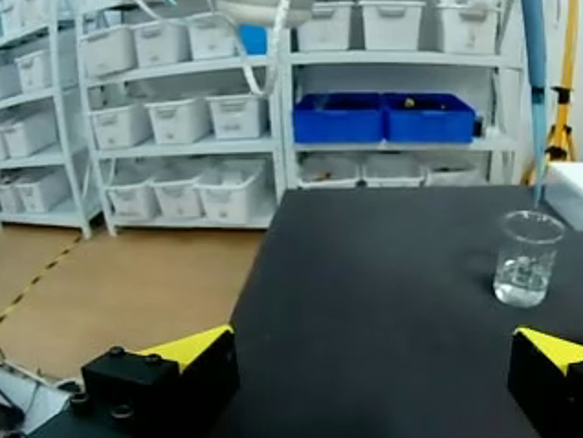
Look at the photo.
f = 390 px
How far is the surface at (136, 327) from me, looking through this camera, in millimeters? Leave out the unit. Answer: 1511
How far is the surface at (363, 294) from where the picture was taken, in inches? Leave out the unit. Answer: 15.5
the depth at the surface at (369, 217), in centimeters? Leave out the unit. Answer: 55.4
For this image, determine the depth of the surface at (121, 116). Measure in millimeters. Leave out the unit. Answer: 1900
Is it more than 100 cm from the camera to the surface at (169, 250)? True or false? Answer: true
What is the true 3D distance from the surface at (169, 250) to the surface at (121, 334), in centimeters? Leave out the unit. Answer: 66.2
